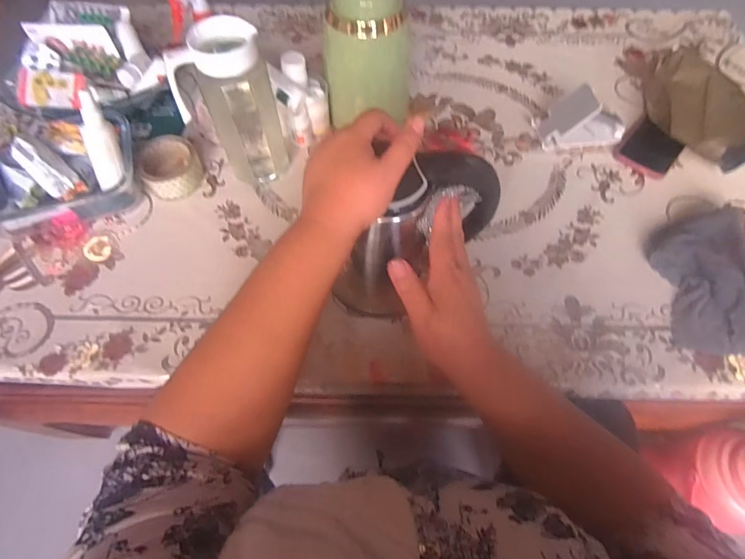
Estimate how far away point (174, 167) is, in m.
0.597
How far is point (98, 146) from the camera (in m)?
0.514
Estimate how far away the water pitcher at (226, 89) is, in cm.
54.9
